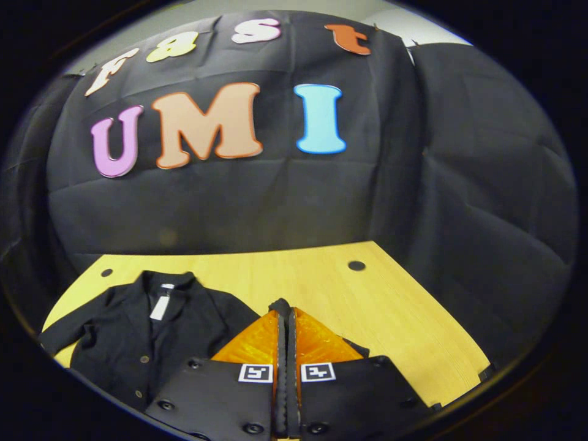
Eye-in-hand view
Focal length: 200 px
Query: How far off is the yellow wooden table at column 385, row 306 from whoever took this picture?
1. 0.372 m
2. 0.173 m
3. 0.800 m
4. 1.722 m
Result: 1
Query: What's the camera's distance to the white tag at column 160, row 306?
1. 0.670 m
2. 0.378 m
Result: 2
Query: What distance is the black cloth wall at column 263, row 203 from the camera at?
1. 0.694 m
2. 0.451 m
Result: 1
